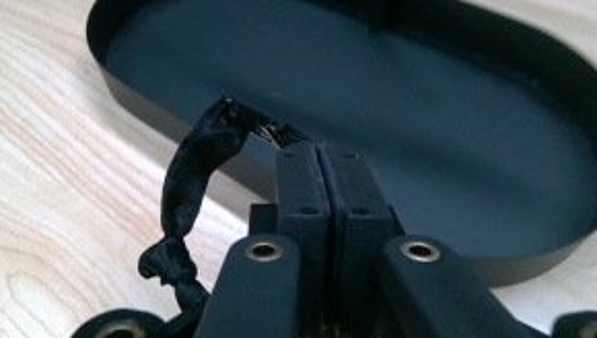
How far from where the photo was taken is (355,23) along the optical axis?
0.29m

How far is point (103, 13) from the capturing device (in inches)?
10.74

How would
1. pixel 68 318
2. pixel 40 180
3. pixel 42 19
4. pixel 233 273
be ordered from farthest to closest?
pixel 42 19 > pixel 40 180 > pixel 68 318 > pixel 233 273

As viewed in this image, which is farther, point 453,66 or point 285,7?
point 285,7

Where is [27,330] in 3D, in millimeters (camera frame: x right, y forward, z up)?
(-110, 176, -66)

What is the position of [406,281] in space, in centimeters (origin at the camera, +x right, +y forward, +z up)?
(1.6, 6.6, -1.6)

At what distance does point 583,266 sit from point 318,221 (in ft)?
0.53

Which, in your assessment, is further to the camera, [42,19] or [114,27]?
[42,19]

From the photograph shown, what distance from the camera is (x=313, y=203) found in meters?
0.09

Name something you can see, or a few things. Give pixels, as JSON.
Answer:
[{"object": "crinkled black band", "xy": [190, 182]}]

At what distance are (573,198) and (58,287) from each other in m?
0.23

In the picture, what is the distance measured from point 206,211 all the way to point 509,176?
144mm

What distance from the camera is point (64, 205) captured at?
212mm

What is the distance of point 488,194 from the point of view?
210 mm

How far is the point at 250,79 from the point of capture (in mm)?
261

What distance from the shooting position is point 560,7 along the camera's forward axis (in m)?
0.30

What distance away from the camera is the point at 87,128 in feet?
0.79

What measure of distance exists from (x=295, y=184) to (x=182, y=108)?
0.17m
